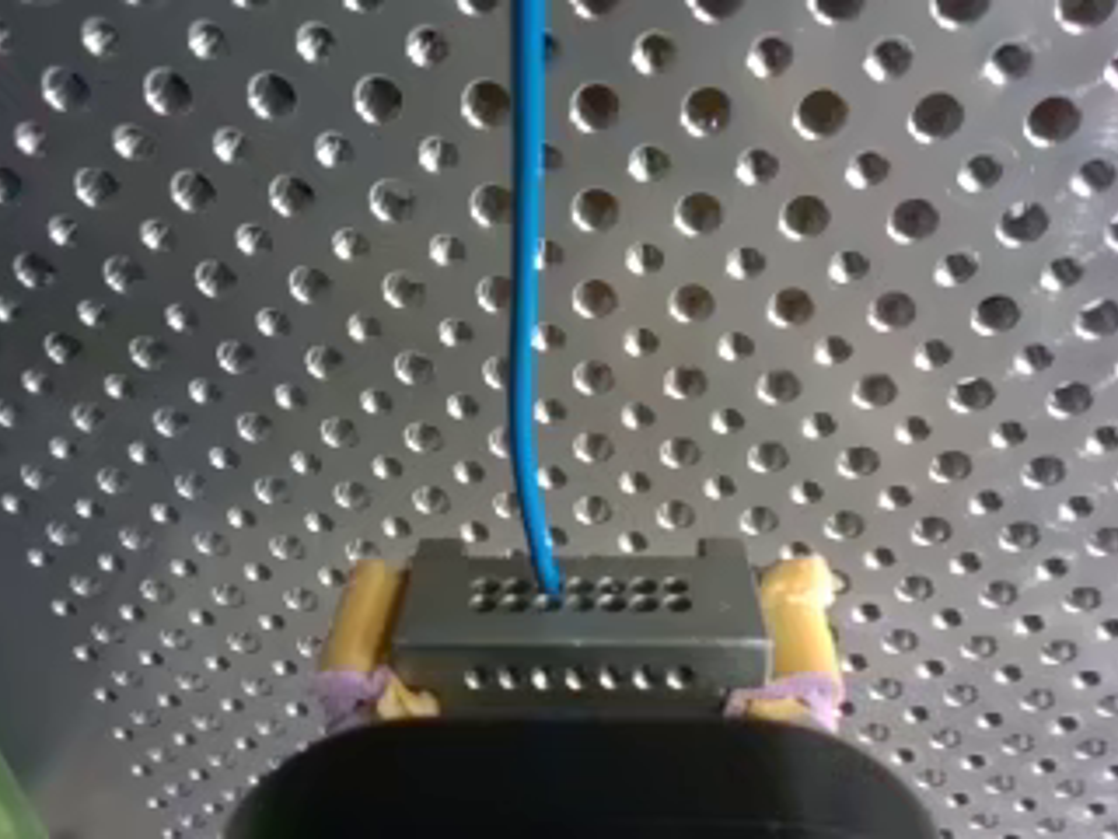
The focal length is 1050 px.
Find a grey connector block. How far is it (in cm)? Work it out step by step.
Location: (644, 641)
Endpoints: (400, 625), (763, 625)
Span in the image = 763 - 400 = 363 px
Physical span ~ 4.0 cm
Depth = focal length * physical span / span in the image = 1050 * 4.0 / 363 = 11.6 cm
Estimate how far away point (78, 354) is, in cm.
23.9
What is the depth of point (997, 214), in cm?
19.7
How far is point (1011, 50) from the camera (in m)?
0.18
